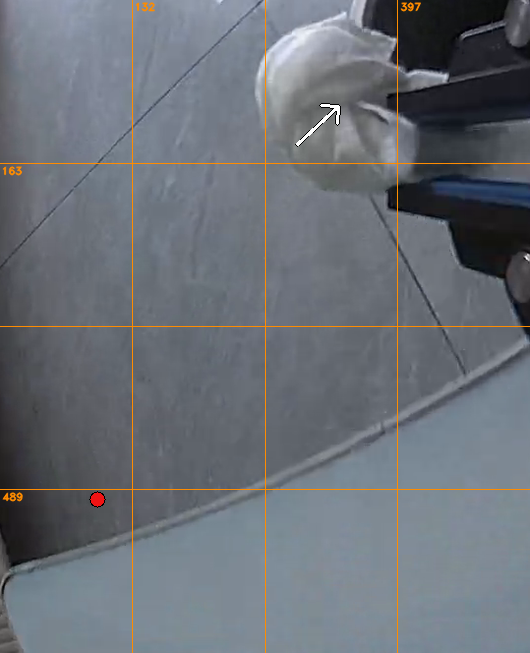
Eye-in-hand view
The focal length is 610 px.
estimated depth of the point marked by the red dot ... 1.019 m.
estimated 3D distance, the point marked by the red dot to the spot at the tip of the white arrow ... 1.024 m.
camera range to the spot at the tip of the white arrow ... 0.110 m.
